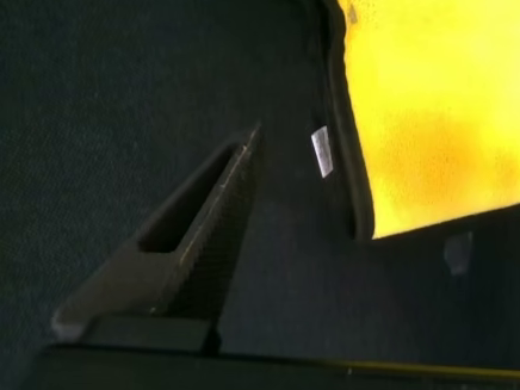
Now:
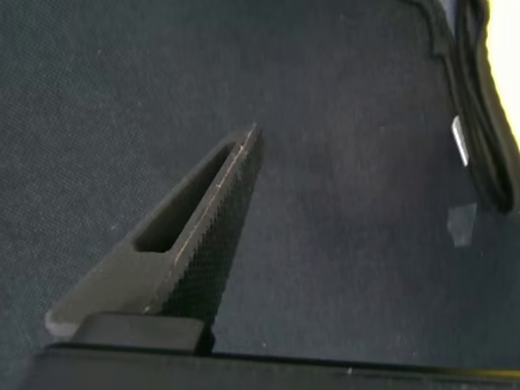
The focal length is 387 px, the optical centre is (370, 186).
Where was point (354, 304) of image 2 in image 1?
[352, 334]
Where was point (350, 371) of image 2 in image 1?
on the gripper
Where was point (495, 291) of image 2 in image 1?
[492, 318]
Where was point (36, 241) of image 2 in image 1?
[36, 281]
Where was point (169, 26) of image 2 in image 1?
[164, 68]
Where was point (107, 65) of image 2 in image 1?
[104, 107]
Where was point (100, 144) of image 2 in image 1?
[98, 185]
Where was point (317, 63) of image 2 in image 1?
[311, 100]
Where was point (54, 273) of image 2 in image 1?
[54, 312]
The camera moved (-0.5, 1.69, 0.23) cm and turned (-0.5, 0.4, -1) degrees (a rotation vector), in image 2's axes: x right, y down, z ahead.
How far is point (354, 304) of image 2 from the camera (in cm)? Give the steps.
Match in image 1: (352, 334)
Lens distortion: small
With the camera's turn undone = (352, 334) rotated by (0.5, -0.4, 1) degrees = (347, 330)
Shift in y = 330 − 304 = 26 px
Pixels from centre = 330 − 186 = 144 px
Depth = (focal length × move down − pixels from centre × move ahead) / shift = (387 × 1.69 − 144 × 0.23) / 26 = (654.03 − 33.12) / 26 = 620.91 / 26 = 23.9 cm
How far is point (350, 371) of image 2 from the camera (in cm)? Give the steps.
Match in image 1: it moves with the camera, so can't triangulate
Depth ≈ 5.1 cm
